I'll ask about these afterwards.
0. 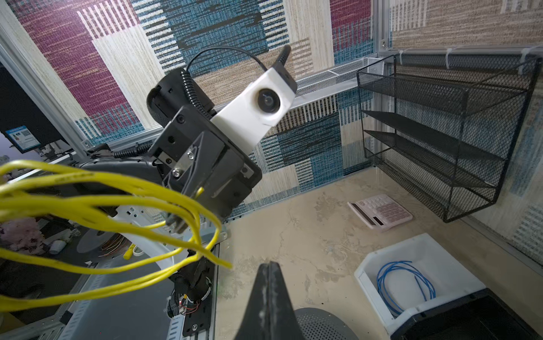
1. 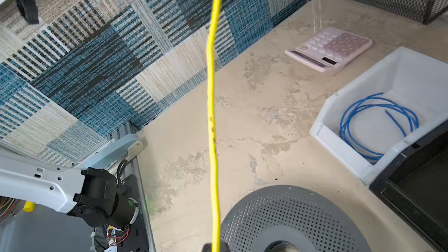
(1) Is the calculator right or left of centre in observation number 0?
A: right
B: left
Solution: A
